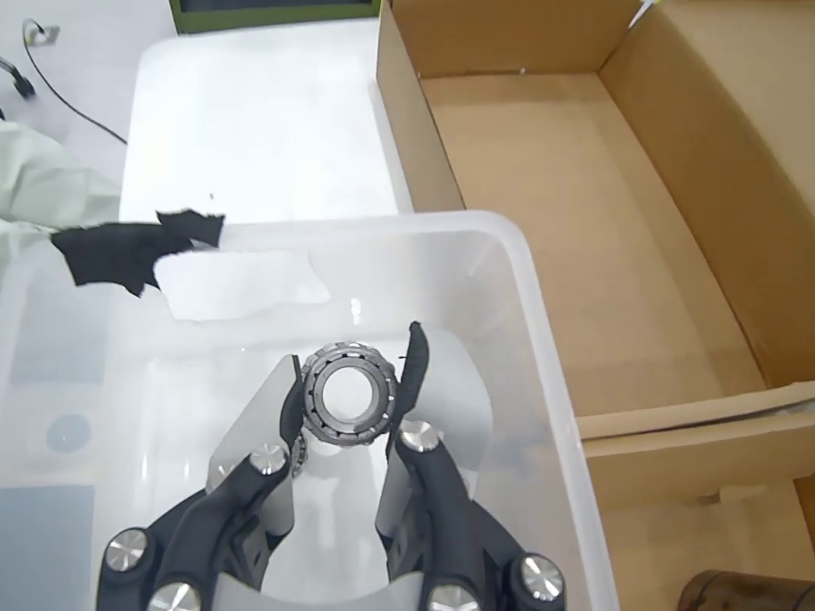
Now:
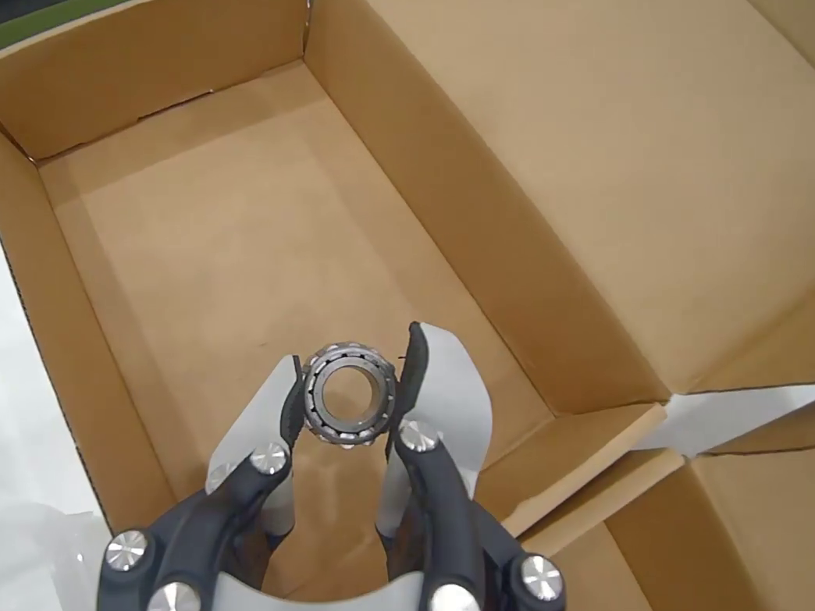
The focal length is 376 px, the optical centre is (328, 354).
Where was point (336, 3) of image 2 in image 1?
[652, 39]
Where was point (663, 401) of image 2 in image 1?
out of view
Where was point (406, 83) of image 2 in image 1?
[710, 100]
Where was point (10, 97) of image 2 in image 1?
[407, 19]
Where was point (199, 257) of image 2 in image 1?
[498, 179]
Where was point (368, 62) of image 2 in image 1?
[674, 81]
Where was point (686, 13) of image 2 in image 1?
out of view
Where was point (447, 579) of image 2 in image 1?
on the gripper
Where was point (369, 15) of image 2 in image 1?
[690, 47]
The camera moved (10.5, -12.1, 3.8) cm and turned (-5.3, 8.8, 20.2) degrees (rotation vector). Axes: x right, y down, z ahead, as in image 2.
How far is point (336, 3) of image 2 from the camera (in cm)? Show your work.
Same point in image 1: (652, 39)
Lens distortion: too large to triangulate
Depth by eye ≈ 21.3 cm
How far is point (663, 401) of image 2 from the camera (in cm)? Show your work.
Same point in image 1: out of view, so can't triangulate
Depth by eye ≈ 14.6 cm
